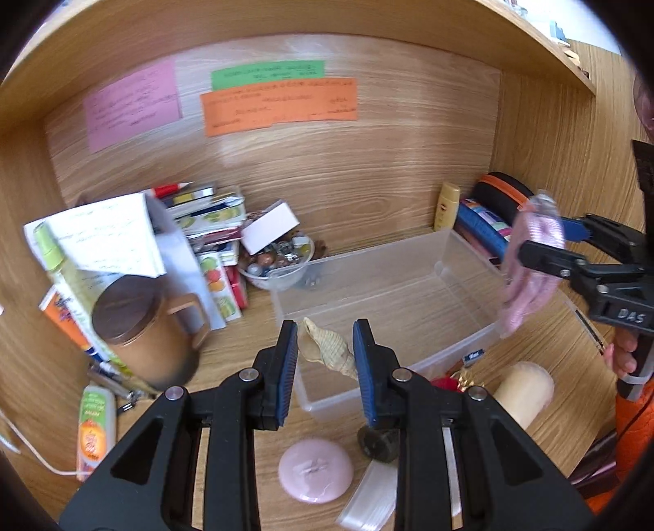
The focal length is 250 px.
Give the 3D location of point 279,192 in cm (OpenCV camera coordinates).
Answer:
(-6.8, -10.5, 35.0)

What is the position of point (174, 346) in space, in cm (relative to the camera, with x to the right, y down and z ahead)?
(-15.5, 8.4, 21.2)

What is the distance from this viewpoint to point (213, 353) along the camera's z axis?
0.890ft

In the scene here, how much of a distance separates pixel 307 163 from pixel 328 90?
112 mm

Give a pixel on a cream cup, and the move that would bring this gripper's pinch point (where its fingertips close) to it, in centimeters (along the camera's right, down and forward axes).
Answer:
(523, 392), offset (18.4, 8.5, 2.5)

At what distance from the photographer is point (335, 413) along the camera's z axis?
8.51 inches

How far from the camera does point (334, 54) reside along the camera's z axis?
9.62 inches

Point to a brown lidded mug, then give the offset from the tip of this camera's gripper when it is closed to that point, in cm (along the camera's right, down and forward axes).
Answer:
[143, 331], offset (-16.0, 2.4, 4.2)

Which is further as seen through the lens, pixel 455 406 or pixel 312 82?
pixel 312 82

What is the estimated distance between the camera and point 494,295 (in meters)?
0.257

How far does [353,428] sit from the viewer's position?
203mm

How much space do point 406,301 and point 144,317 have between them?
30.9cm

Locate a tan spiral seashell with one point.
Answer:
[327,347]

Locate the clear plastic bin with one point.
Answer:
(409,286)

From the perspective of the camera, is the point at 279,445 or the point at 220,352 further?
the point at 220,352

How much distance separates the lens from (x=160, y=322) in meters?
0.193

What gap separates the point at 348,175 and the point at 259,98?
17.7 cm

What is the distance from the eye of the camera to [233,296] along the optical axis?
29.3cm

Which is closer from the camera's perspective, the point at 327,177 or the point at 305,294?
the point at 305,294

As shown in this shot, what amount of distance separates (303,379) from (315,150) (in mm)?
295

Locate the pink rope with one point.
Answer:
(538,228)

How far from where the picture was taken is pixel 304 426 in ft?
0.679
